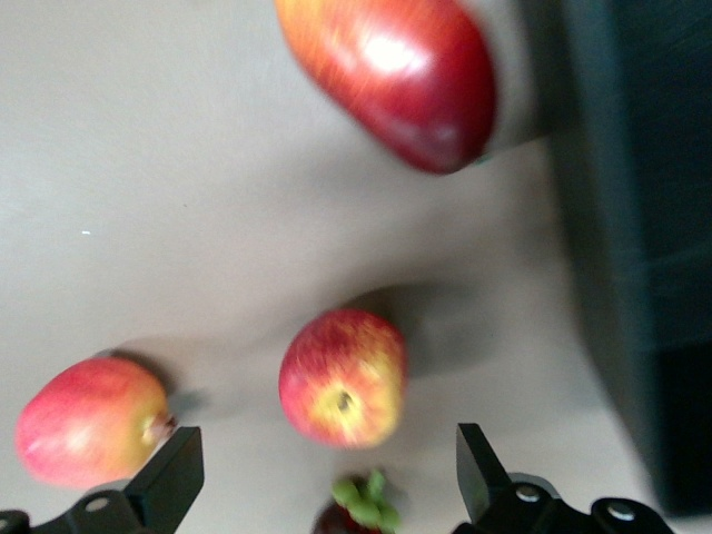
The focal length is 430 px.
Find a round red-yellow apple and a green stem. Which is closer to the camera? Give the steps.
Round red-yellow apple: at (342, 377), depth ≈ 21.2 cm
Green stem: at (358, 510), depth ≈ 29.4 cm
Comparison: 21.2 < 29.4
Answer: round red-yellow apple
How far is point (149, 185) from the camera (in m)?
0.241
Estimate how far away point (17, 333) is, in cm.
29.4
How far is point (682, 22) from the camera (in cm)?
19.0
